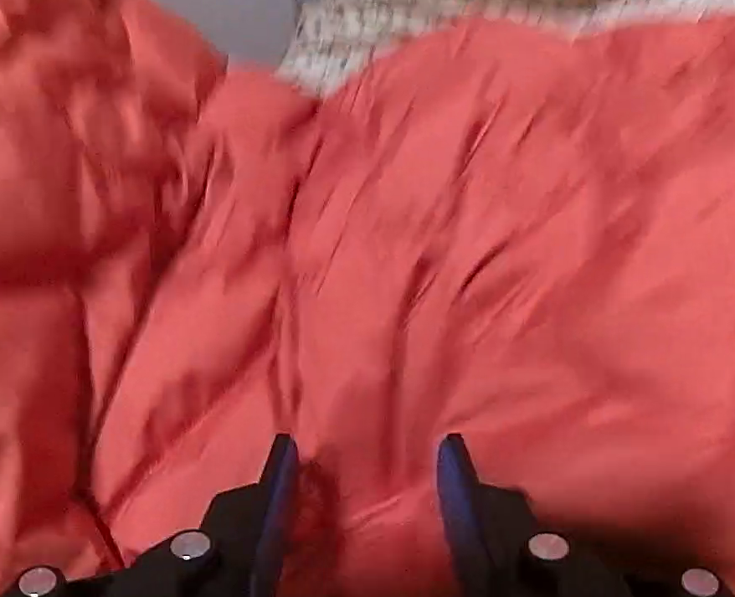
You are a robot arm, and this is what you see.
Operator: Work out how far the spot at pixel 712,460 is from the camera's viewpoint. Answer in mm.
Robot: 102 millimeters
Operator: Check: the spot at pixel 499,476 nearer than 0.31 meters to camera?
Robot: yes
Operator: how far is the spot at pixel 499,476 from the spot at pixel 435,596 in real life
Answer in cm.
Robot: 3.7 centimeters
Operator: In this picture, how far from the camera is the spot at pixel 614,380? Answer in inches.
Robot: 5.2 inches
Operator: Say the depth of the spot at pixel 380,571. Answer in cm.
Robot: 12.9 centimeters
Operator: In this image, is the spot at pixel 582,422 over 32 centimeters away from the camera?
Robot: no
